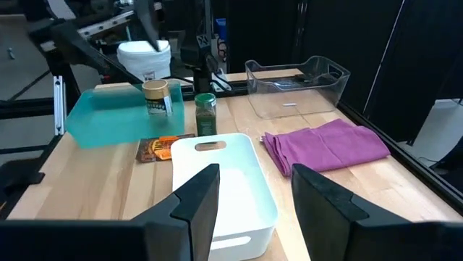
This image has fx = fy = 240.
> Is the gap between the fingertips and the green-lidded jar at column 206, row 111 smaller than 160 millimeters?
nope
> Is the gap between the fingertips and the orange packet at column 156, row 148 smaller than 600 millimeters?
yep
